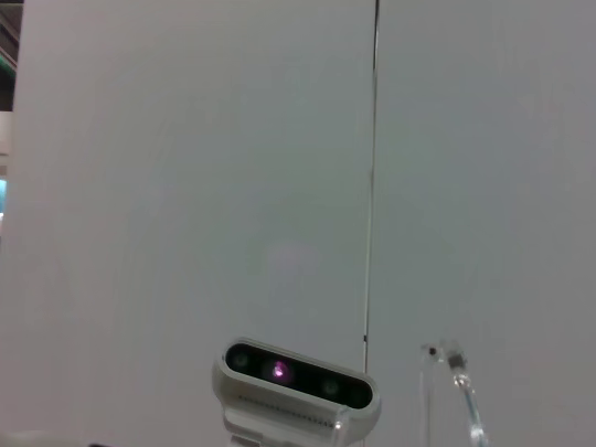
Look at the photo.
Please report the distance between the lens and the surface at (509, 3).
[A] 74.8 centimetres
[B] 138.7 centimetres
[A] 74.8 centimetres

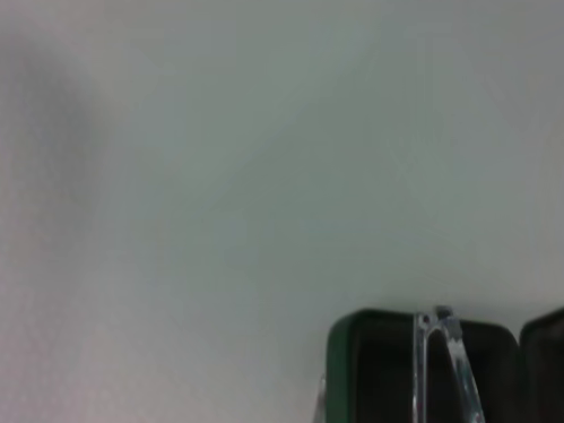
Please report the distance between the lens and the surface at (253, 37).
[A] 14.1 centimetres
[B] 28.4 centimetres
[B] 28.4 centimetres

